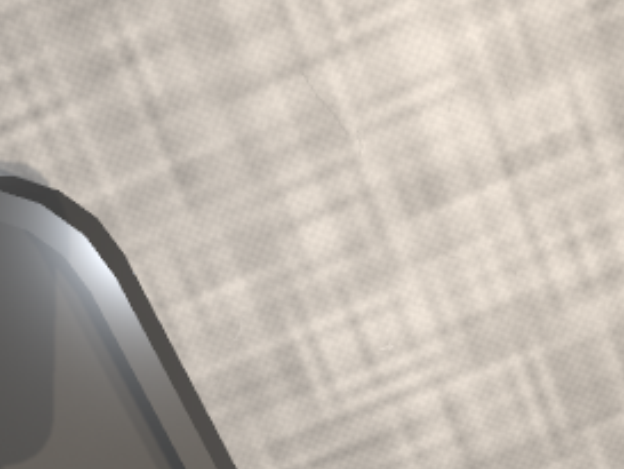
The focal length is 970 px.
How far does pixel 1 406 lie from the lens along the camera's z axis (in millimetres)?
166

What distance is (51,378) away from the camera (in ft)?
0.545

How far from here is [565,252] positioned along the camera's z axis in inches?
6.97

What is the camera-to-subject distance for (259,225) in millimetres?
170

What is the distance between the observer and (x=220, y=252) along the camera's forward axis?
170mm

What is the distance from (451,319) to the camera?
176 mm
